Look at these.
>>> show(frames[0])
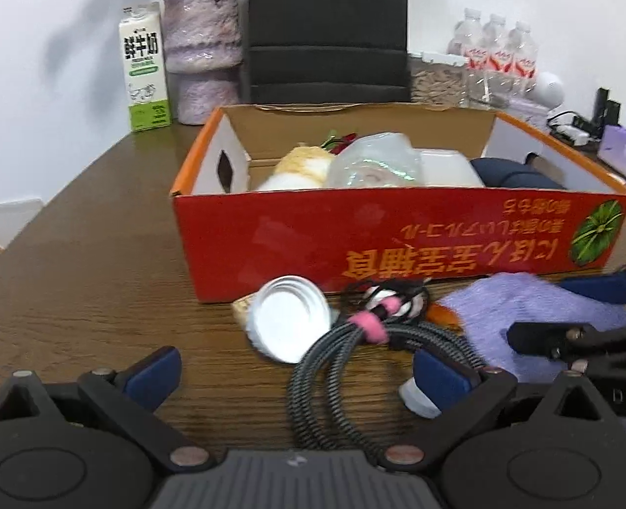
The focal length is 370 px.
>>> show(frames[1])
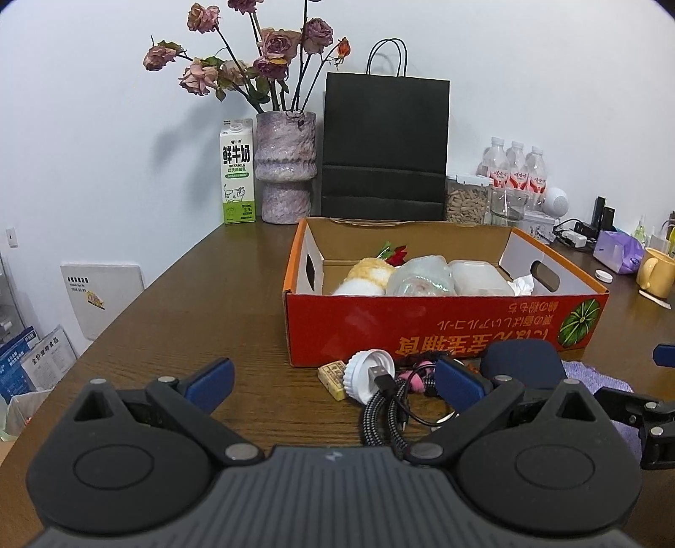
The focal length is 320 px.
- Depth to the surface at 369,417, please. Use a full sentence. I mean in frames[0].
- From the lens, the surface at 369,417 is about 15.2 cm away.
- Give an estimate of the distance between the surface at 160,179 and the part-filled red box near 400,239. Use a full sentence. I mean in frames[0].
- The surface at 160,179 and the part-filled red box near 400,239 are 29.5 cm apart.
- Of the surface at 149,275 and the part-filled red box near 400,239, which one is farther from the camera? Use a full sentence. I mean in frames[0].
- Of the part-filled red box near 400,239 and the surface at 149,275, the one farther from the camera is the surface at 149,275.
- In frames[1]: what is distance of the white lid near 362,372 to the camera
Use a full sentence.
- From where the picture was taken, the white lid near 362,372 is about 21.6 cm away.
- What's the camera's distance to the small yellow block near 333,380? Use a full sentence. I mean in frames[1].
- Measured from the camera, the small yellow block near 333,380 is 22.9 cm away.
